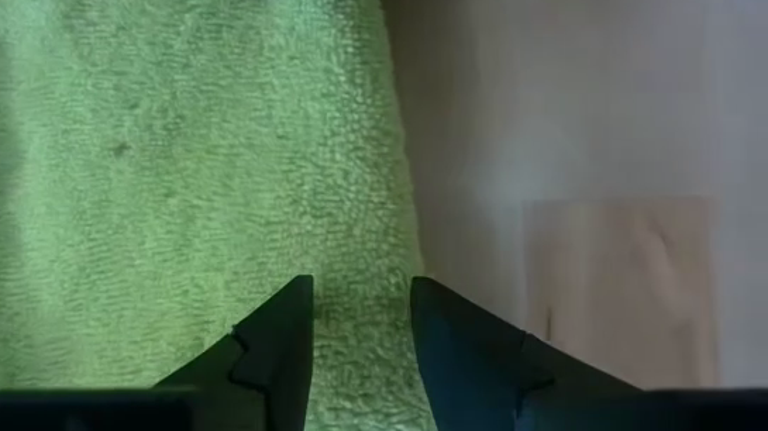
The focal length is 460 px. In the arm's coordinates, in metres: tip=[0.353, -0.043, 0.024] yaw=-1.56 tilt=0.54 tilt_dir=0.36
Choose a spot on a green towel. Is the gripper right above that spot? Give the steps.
Green towel: at (171, 104)
Where the gripper would land: (363, 295)
Offset right in the image ≈ -0.054 m
Offset up in the image ≈ 0.054 m
Image right, in the arm's axes = (cos(yaw), sin(yaw)) = (cos(-1.56), sin(-1.56)) = (0.011, -1.000)
Image up, in the arm's axes = (-sin(yaw), cos(yaw)) = (1.000, 0.011)
Move = offset right × image right + offset up × image up = -0.054 × (0.011, -1.000) + 0.054 × (1.000, 0.011) = (0.053, 0.055) m
Target = tip + move = (0.353, -0.043) + (0.053, 0.055) = (0.406, 0.012) m
Distance to move = √(0.053² + 0.055²) = 0.076 m
Lined up (within 0.02 m)? 0.076 ≥ 0.02, so no
